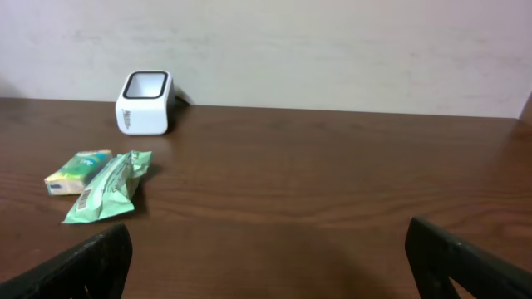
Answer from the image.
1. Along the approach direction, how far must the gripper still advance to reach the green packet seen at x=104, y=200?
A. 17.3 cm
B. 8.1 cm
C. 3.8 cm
A
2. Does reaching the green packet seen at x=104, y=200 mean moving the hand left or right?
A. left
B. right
A
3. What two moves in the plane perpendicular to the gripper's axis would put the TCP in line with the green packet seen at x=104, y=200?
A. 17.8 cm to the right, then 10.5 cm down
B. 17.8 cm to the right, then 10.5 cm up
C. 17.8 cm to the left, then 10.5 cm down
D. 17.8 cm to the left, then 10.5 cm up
C
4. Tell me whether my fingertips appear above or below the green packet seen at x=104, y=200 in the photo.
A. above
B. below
B
